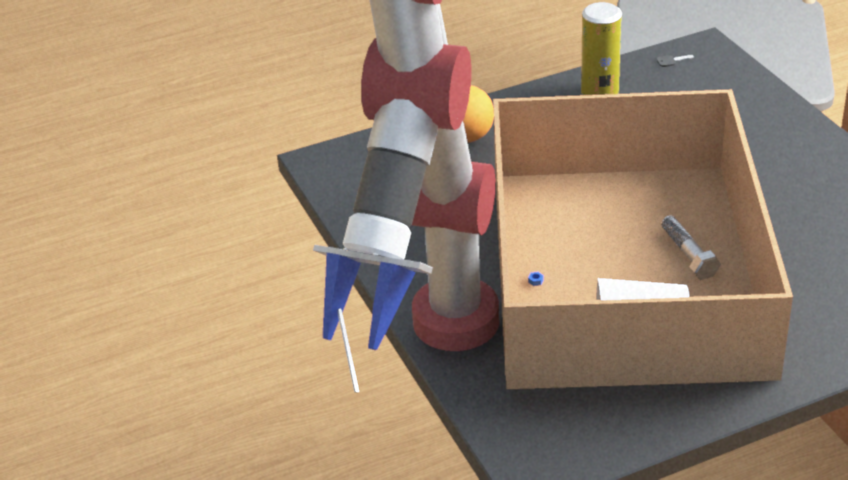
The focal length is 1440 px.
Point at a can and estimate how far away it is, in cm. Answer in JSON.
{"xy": [600, 49], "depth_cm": 196.4}
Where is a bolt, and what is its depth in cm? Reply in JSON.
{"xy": [691, 249], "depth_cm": 171.6}
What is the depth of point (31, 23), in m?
4.16
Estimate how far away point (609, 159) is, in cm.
187.3
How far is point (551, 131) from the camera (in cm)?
184.7
